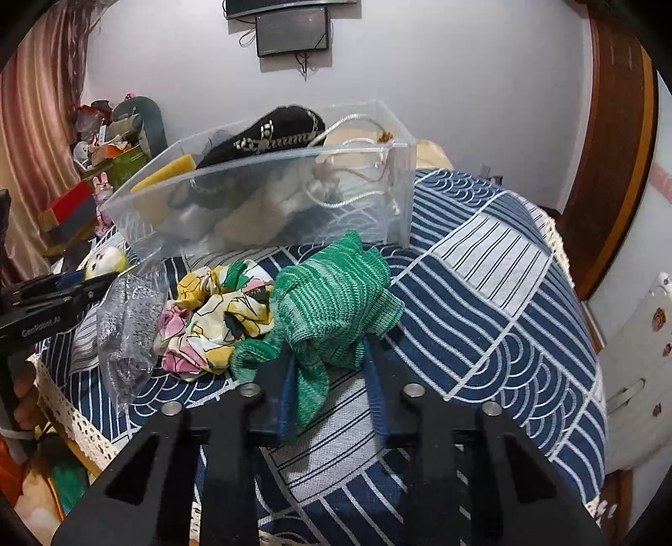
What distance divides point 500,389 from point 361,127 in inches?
10.73

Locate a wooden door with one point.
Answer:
[609,168]

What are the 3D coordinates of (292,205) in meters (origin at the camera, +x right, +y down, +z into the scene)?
(-0.023, -0.048, 0.161)

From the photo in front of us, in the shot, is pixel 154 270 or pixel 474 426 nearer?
pixel 474 426

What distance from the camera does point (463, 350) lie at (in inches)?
4.71

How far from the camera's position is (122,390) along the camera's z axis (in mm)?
106

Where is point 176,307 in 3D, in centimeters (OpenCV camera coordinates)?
(-9.7, 1.8, 14.6)

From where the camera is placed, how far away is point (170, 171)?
7.39 inches

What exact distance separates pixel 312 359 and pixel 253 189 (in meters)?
0.110

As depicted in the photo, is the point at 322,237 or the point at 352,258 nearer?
the point at 352,258

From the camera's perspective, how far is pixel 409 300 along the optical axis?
147 mm

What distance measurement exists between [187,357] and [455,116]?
1.727m

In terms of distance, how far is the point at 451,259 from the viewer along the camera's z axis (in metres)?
0.159

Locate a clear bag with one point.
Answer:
[126, 324]

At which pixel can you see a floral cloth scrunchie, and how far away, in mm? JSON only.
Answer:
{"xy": [219, 315], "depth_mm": 134}

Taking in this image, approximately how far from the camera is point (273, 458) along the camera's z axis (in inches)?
3.75

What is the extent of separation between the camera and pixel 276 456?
3.78 inches

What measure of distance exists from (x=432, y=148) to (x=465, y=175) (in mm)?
604

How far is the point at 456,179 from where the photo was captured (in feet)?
0.755

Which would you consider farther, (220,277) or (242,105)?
(242,105)

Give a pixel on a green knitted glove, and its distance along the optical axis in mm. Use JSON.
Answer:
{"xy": [336, 303], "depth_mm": 102}
